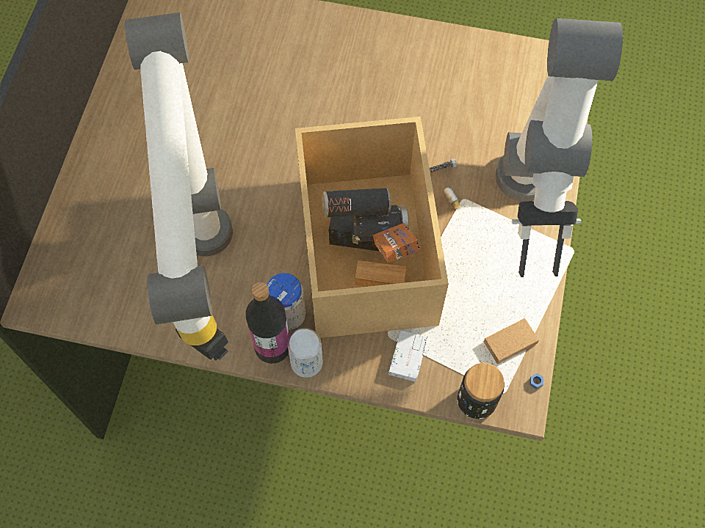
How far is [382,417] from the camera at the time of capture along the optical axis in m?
2.909

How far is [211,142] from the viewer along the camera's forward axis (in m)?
2.211

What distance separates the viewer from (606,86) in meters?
3.414

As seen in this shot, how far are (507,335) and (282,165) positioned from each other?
0.640 meters

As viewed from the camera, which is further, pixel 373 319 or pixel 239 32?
pixel 239 32

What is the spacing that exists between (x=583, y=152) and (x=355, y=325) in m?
0.594

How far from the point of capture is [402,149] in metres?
2.066

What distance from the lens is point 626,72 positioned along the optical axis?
343.9 centimetres

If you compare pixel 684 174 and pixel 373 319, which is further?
pixel 684 174

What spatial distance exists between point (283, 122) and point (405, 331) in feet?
1.947

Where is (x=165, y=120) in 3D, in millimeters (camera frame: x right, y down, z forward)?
(-314, -241, 1612)

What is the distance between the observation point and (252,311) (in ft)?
5.905

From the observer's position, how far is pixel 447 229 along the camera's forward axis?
2.116 metres

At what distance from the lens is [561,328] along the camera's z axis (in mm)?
3030

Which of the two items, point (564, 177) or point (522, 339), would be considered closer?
point (564, 177)

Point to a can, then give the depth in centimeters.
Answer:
[356,202], 191.6 centimeters

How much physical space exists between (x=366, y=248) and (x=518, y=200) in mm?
362

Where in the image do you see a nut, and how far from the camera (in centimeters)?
(533,383), 195.6 centimeters

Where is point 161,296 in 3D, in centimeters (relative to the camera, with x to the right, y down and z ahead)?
(-31.5, 5.4, 157.9)
